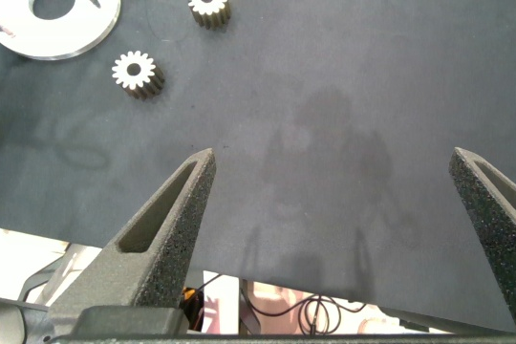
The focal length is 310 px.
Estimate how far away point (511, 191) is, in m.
0.098
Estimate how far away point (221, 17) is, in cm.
34.3
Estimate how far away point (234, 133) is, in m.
0.326
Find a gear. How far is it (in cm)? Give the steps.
Location: (138, 75)
Opposite edges: (125, 90), (152, 60)
Size in the image = √((152 − 125)² + (90 − 60)²) = 40 px
Actual size ≈ 4.0 cm
Distance = focal length × actual size ÷ size in the image = 310 × 4.0 ÷ 40 = 31.0 cm
